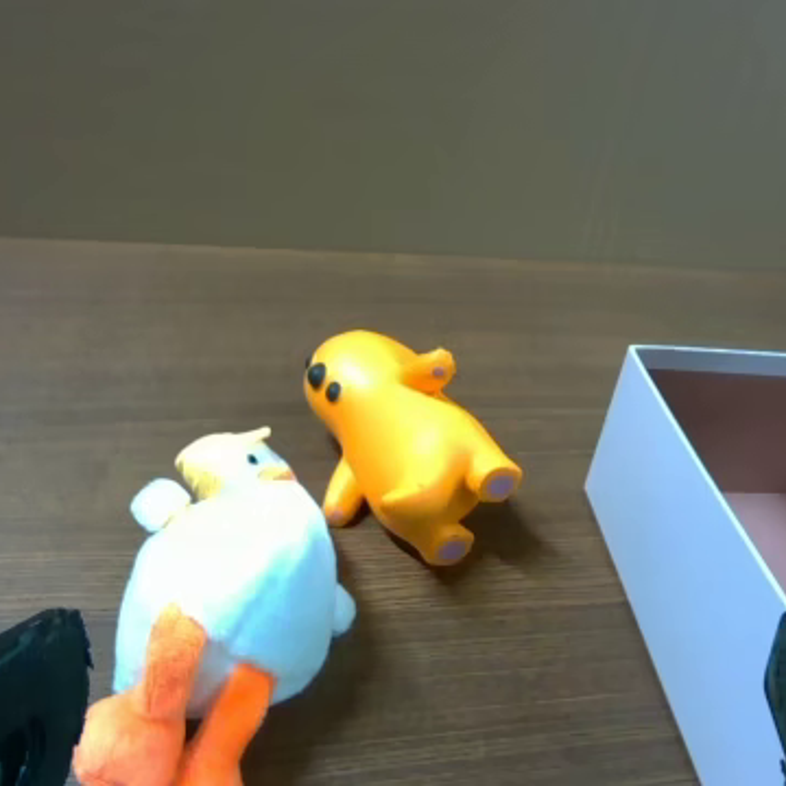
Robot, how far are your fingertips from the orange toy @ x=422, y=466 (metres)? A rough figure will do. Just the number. 0.21
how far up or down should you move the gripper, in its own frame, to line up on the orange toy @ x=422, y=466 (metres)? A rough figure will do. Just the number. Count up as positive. -0.09
